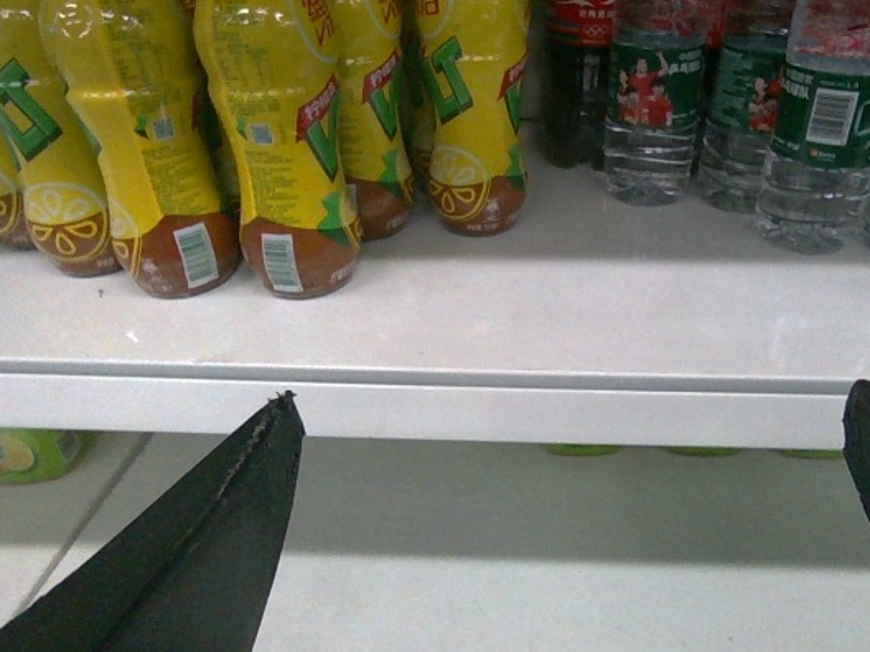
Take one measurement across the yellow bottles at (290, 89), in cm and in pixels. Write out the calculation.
Physical size ≈ 6.2 cm
Opposite edges: (215, 106), (338, 79)
Size in the image = √((338 - 215)² + (106 - 79)²) = 126 px
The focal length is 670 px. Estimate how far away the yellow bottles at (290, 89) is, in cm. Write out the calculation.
Depth = focal length · physical size / size in the image = 670 · 6.2 / 126 = 33.0 cm
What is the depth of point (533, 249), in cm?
44.0
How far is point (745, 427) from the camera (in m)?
0.330
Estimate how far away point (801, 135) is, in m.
0.399
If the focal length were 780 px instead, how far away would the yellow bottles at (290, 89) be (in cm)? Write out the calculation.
Depth = focal length · physical size / size in the image = 780 · 6.2 / 126 = 38.4 cm
